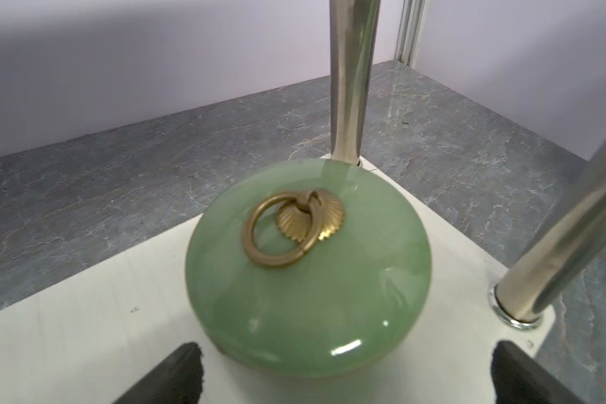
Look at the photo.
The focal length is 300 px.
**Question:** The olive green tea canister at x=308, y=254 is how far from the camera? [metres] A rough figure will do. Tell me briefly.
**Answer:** Roughly 0.09 meters.

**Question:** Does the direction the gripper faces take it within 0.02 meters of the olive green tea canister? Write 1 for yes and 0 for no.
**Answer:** 0

